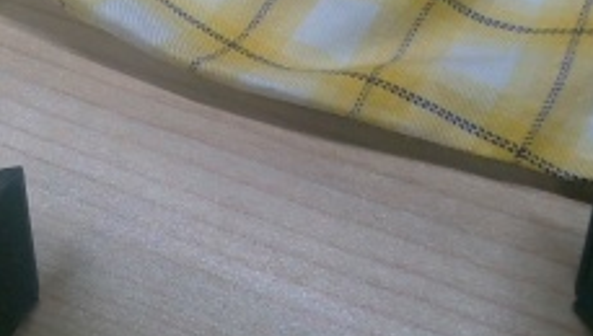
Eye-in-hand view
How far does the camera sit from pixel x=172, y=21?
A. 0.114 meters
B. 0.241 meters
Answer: A
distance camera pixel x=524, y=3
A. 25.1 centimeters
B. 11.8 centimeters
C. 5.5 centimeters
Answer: B
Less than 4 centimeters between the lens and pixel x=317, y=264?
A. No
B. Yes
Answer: A
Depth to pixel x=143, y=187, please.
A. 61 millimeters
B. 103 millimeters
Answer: B
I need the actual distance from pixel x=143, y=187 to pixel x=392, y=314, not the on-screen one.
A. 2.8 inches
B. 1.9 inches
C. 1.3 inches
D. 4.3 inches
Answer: B
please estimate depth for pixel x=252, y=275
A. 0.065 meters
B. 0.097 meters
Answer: B
